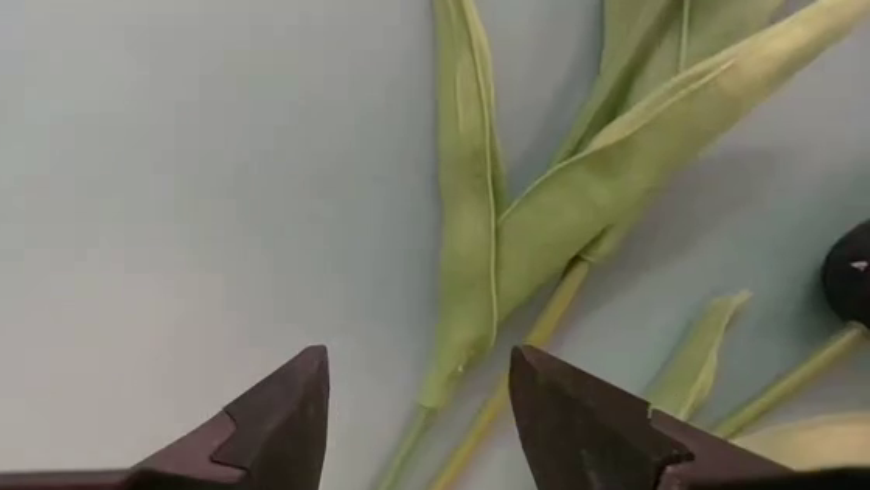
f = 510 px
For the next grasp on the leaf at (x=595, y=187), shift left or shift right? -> right
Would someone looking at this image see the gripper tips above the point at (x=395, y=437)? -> yes
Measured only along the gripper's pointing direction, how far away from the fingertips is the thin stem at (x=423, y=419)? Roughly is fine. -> 2 centimeters
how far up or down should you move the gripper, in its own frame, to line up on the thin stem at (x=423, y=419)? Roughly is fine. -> down by 3 centimeters
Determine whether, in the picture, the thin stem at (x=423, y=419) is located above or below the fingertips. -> below
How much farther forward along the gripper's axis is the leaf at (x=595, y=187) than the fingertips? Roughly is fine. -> 2 centimeters
